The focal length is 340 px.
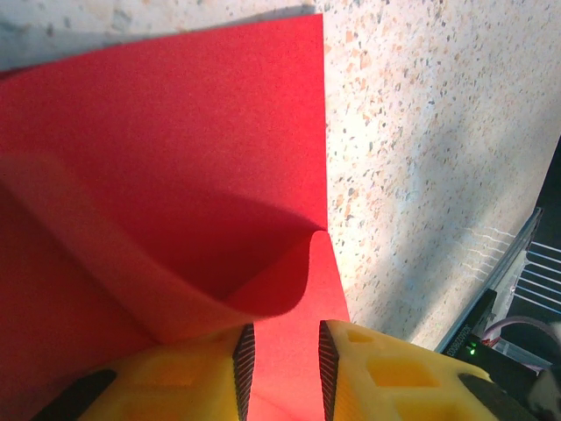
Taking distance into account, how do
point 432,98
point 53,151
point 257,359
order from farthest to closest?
point 432,98, point 257,359, point 53,151

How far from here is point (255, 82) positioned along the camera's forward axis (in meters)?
0.069

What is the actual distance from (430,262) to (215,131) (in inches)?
6.84

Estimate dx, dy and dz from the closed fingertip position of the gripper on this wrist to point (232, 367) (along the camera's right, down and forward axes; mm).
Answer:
(-11, -4, -27)

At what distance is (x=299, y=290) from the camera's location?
0.103 metres

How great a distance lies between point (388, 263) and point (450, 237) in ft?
0.267

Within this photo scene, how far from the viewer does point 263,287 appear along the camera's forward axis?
9.1 cm

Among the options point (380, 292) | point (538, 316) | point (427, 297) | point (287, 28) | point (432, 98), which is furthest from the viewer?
point (538, 316)

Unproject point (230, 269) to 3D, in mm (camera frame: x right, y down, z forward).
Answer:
(-12, 14, 81)

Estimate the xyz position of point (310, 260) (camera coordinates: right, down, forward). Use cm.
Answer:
(0.9, 1.5, 10.3)

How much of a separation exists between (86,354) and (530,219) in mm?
577

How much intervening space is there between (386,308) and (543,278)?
54.5 cm

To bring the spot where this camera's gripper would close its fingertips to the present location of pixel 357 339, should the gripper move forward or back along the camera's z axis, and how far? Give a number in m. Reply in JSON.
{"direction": "back", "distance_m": 0.017}

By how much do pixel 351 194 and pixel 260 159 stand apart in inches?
1.76

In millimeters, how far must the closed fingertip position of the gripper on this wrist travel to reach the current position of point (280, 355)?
18

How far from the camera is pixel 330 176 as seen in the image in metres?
0.100

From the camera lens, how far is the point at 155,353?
6.9 centimetres

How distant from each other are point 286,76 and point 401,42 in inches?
2.02

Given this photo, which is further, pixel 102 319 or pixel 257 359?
pixel 257 359

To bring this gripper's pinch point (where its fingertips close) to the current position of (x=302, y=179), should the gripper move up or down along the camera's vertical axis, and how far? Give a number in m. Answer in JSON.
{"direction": "up", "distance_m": 0.042}

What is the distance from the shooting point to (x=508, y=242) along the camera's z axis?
0.399 meters

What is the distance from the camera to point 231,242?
79 millimetres

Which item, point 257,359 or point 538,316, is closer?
point 257,359

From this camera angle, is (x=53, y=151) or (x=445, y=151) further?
(x=445, y=151)

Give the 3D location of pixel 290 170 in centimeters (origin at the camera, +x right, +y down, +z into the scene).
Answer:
(0.3, -1.0, 8.5)

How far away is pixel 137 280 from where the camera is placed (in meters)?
0.065

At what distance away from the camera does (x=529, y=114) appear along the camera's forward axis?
0.260 metres
